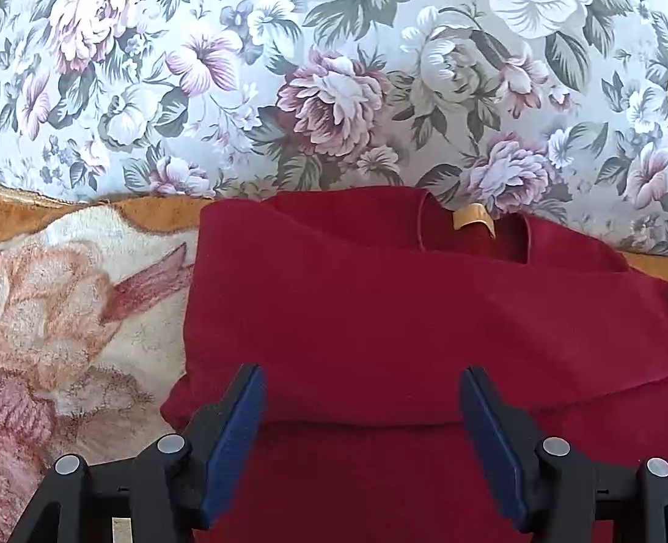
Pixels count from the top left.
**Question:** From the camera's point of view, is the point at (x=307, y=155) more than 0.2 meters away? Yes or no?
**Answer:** yes

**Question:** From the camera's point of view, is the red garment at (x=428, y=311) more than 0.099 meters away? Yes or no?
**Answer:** yes

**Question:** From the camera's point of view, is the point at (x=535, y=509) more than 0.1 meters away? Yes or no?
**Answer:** no

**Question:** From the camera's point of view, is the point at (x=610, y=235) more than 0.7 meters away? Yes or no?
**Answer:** no

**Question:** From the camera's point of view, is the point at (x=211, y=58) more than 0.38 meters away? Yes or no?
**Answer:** no

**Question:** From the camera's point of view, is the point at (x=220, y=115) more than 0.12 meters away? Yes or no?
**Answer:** yes

